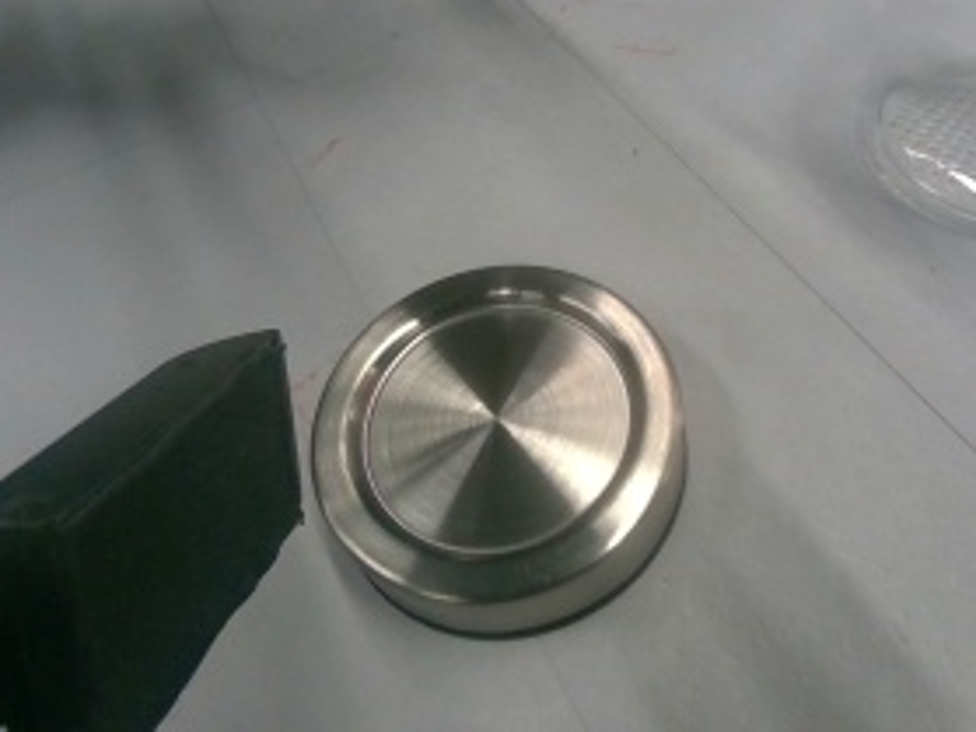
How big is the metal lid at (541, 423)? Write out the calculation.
Real size ≈ 6.8 cm
Opposite edges: (352, 550), (661, 344)
Size in pixels = √((661 - 352)² + (550 - 344)²) = 371 px
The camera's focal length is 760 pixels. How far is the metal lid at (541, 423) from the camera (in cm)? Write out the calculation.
Distance = focal length · real size / size in pixels = 760 · 6.8 / 371 = 13.9 cm
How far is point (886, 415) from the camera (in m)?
0.16
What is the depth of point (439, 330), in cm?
15.8
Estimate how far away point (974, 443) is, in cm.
15.4
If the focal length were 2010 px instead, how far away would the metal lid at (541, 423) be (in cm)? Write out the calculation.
Distance = focal length · real size / size in pixels = 2010 · 6.8 / 371 = 36.8 cm
